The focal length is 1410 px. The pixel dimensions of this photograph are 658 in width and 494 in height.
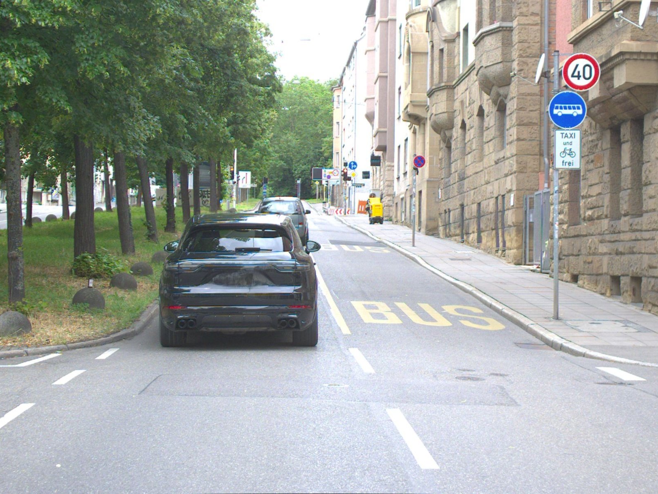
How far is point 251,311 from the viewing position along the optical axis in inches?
648

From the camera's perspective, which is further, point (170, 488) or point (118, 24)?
point (118, 24)

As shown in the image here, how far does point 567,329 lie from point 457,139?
1267 inches

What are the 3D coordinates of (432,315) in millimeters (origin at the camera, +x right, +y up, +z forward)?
(1732, -1139, 23731)

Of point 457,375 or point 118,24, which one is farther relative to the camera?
point 118,24

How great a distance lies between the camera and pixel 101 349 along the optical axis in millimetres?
17535

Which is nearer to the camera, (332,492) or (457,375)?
(332,492)

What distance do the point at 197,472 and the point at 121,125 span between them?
12.4 meters

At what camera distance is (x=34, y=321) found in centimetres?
1753

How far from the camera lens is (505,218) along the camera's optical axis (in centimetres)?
4109

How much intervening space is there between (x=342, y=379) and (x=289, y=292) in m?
2.49

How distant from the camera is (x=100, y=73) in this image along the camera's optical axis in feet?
58.7

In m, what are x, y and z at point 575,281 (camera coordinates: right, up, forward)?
(5.33, -0.74, 30.52)

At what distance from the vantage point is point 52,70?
18.5m

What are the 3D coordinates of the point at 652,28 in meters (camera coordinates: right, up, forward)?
(5.06, 3.38, 22.09)

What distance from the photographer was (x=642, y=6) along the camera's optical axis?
76.3 ft

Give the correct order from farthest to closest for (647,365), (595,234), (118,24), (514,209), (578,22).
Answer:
(514,209) → (578,22) → (595,234) → (118,24) → (647,365)

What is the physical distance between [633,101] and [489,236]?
1982cm

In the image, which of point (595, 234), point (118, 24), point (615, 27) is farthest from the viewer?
point (595, 234)

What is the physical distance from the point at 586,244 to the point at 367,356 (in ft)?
45.4

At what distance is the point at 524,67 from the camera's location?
1492 inches

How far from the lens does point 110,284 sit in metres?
24.6

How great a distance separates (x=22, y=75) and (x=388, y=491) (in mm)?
10220
